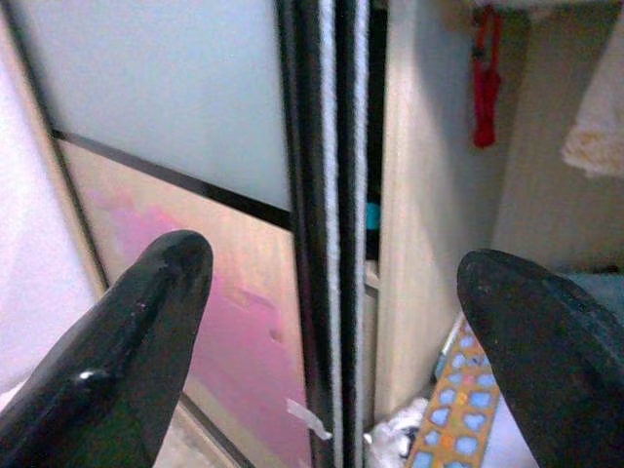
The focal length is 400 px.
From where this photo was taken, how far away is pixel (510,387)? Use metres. 0.081 m.
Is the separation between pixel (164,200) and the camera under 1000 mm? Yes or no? Yes.
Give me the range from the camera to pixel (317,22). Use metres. 0.270 m.
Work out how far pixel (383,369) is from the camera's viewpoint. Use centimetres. 57.9 cm.
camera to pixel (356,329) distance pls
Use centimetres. 42.1 cm.
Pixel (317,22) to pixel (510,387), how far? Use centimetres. 26.1 cm.
